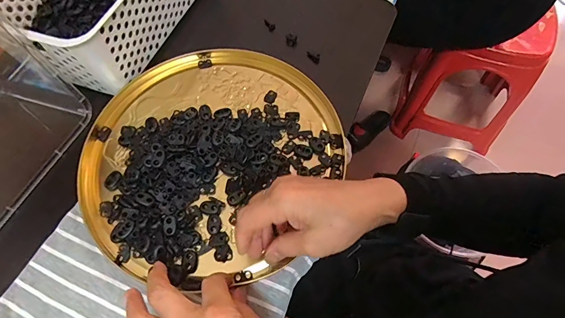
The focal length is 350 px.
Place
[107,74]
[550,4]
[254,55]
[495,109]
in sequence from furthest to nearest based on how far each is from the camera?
[495,109] > [550,4] > [254,55] > [107,74]

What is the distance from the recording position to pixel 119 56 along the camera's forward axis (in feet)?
1.377

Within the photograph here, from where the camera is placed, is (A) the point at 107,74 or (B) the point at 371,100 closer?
(A) the point at 107,74

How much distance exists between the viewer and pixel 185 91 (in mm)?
454

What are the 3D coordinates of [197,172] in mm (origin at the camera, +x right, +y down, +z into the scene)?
(-95, 15, 392)

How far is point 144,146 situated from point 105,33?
0.129 metres

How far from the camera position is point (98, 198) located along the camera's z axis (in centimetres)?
38.8

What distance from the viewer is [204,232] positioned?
0.372 meters

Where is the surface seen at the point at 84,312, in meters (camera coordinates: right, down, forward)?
(-0.192, 0.149, 0.341)

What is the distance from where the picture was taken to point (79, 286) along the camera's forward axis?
0.352 m

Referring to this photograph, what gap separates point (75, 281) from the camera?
0.355 meters

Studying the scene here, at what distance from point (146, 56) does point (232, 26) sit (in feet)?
0.661

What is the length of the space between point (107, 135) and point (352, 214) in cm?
31.7

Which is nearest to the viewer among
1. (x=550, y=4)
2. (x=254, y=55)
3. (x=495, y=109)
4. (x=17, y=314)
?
(x=17, y=314)

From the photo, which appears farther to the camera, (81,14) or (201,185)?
(81,14)

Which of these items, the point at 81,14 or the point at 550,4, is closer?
the point at 81,14

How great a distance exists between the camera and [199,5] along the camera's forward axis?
611mm

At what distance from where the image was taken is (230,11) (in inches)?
23.93

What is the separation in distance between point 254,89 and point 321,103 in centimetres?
8.8

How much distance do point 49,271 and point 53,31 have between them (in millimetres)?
319

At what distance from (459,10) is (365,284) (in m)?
0.702

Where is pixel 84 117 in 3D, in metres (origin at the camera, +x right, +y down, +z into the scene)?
(-0.247, -0.052, 0.438)

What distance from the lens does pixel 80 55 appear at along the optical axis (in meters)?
0.391
